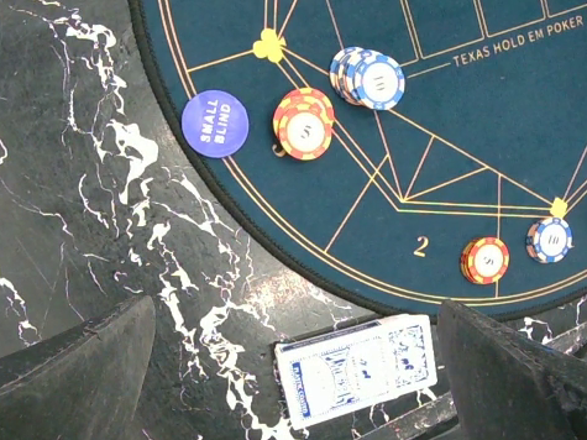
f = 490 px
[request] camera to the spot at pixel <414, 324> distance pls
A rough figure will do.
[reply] 39 cm.
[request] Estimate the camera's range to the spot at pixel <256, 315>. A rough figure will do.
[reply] 38 cm.
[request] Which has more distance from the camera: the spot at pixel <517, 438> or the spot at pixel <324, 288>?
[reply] The spot at pixel <324, 288>.
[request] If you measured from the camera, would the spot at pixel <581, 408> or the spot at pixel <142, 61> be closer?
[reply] The spot at pixel <581, 408>.
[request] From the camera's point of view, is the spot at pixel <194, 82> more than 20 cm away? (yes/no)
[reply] Yes.
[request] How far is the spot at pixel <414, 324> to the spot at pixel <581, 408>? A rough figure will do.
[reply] 33 cm.
